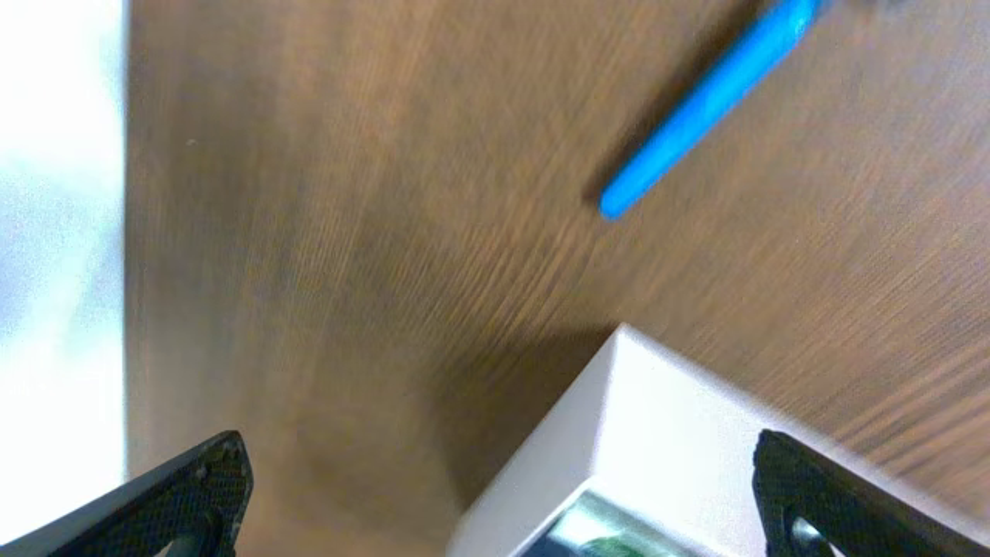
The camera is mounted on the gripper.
**Question:** how much do i slide the jaws over and up or down so they're lined up on the blue toothbrush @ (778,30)
Measure in cm.
**Answer:** Right by 8.7 cm, then up by 7.7 cm

**Question:** Tell me how far into the scene the blue toothbrush sits, measured from the camera. Measure in cm.
**Answer:** About 15.2 cm

